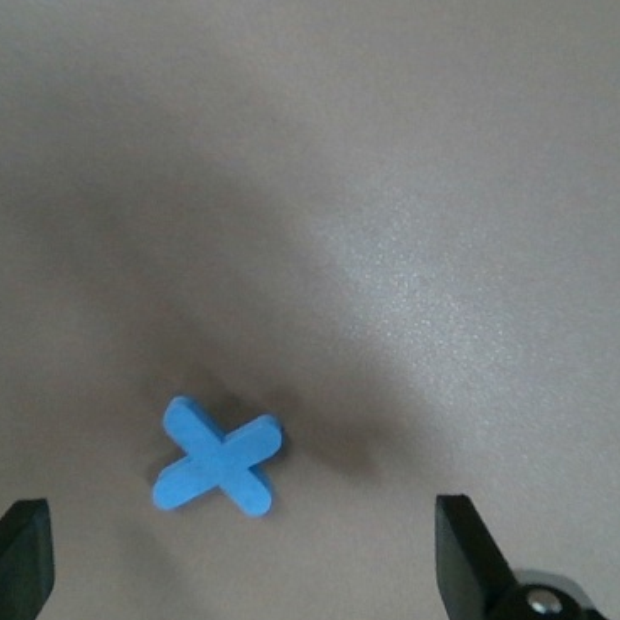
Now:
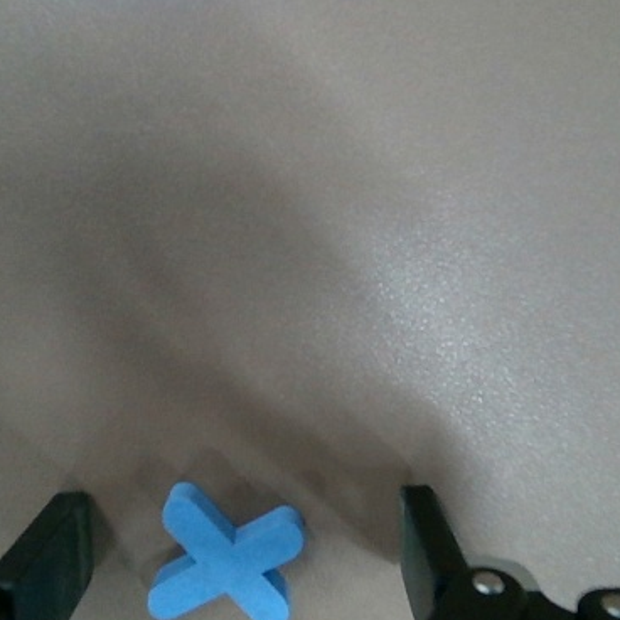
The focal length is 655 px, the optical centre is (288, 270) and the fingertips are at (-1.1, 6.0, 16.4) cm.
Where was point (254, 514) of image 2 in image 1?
[240, 421]
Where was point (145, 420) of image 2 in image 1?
[148, 345]
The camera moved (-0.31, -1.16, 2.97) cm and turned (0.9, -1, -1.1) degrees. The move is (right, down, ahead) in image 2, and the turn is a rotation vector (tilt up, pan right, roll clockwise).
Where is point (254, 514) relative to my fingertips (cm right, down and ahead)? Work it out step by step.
In image 1: (240, 421)
Lens distortion: small
With the camera's turn undone = (240, 421) rotated by (-0.9, 1, 1.1) degrees = (248, 431)
Disparity in y = 431 - 514 = -83 px
Pixels from centre = 431 - 270 = 161 px
Depth = (focal length × move down - pixels from centre × move ahead) / disparity = (655 × (-1.16) - 161 × 2.97) / (-83) = (-759.8 - 478.17) / (-83) = -1237.97 / (-83) = 14.9 cm
Right of the camera = (x - centre x) × depth / focal length = (254 - 288) × 14.9 / 655 = -0.8 cm
Down from the camera = (y - centre y) × depth / focal length = (514 - 270) × 14.9 / 655 = 5.6 cm
From the fingertips = (right, down, depth) - fingertips = (-0.8, 5.6, 14.9) - (-1.1, 6.0, 16.4) = (0.3, -0.4, -1.5) cm
Would the fingertips close on that exact spot? yes
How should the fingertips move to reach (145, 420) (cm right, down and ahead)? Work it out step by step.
In image 1: (148, 345)
Lens distortion: small
With the camera's turn undone = (148, 345) rotated by (-0.9, 1, 1.1) degrees = (158, 353)
Disparity in y = 353 - 420 = -67 px
Pixels from centre = 353 - 270 = 83 px
Depth = (focal length × move down - pixels from centre × move ahead) / disparity = (655 × (-1.16) - 83 × 2.97) / (-67) = (-759.8 - 246.51) / (-67) = -1006.31 / (-67) = 15.0 cm
Right of the camera = (x - centre x) × depth / focal length = (145 - 288) × 15.0 / 655 = -3.3 cm
Down from the camera = (y - centre y) × depth / focal length = (420 - 270) × 15.0 / 655 = 3.4 cm
From the fingertips = (right, down, depth) - fingertips = (-3.3, 3.4, 15.0) - (-1.1, 6.0, 16.4) = (-2.2, -2.6, -1.4) cm
Would the fingertips close on that exact spot? no
